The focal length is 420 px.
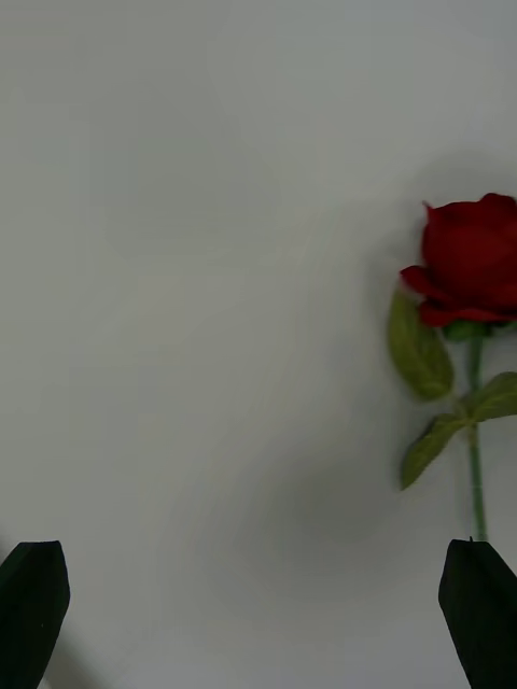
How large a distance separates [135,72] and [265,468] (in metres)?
0.237

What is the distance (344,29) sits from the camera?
0.802 feet

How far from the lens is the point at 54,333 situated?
230 mm

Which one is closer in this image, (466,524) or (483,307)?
(483,307)

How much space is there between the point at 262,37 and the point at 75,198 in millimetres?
139

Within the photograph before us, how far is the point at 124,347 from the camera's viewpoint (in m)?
0.237

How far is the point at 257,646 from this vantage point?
0.874ft

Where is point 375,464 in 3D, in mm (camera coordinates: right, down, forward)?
(76, 77, 270)

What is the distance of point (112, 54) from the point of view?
224 mm

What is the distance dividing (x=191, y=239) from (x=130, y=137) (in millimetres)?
63

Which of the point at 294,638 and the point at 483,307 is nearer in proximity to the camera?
the point at 483,307

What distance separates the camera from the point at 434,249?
8.93 inches

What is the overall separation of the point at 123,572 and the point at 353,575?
0.146 m

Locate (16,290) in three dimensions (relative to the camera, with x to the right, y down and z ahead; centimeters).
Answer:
(-12.9, -2.9, 22.5)

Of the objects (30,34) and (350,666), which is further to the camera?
(350,666)

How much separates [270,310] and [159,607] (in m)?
0.192

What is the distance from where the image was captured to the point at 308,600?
0.270 meters

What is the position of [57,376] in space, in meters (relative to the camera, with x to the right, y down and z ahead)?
(-0.110, 0.018, 0.232)

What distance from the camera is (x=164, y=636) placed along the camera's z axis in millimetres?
255

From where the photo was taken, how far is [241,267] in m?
0.245
